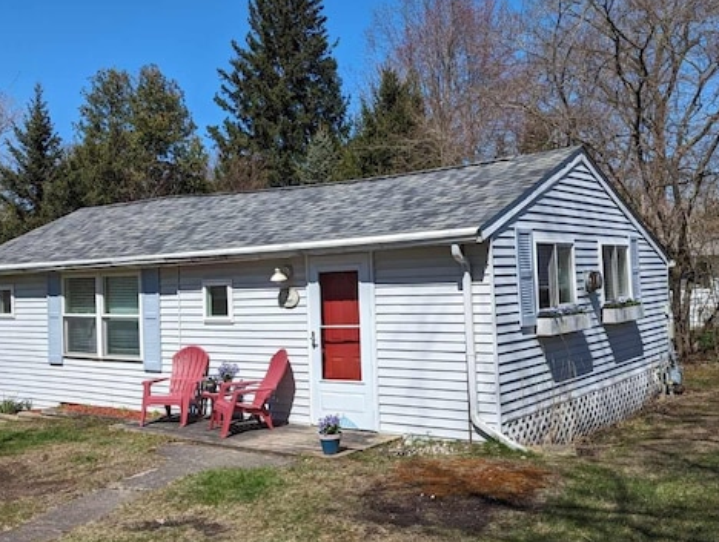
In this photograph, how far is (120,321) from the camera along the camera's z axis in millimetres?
11100

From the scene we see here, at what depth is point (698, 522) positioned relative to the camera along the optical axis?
529 cm

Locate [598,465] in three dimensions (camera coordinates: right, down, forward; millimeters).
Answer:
(2291, 1873, 7039)

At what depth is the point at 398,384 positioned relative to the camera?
8.24 meters

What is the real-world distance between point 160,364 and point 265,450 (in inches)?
122

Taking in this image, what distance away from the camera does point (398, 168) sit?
1002 inches

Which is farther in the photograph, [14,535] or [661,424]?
[661,424]

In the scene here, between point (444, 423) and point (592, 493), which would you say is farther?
point (444, 423)

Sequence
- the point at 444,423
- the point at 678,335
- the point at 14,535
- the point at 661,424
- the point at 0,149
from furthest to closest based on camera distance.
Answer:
the point at 0,149 > the point at 678,335 > the point at 661,424 > the point at 444,423 > the point at 14,535

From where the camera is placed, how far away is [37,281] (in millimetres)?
12110

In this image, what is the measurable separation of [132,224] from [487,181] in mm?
6417

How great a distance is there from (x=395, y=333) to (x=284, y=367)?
1590 millimetres

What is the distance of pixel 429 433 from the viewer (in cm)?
800

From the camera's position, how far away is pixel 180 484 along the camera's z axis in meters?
6.85

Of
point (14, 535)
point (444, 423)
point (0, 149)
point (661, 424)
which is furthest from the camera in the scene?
point (0, 149)

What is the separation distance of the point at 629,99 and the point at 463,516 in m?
13.7

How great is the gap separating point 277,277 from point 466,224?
2.59 m

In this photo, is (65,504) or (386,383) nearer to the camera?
(65,504)

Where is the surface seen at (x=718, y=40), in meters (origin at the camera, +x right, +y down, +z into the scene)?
(7.82, -5.03, 15.66)

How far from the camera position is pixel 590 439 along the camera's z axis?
877 cm

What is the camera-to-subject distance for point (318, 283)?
29.0 feet

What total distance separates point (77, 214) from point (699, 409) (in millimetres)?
11766

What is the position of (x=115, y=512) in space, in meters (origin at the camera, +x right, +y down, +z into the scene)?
(-1.96, 1.94, 6.20)
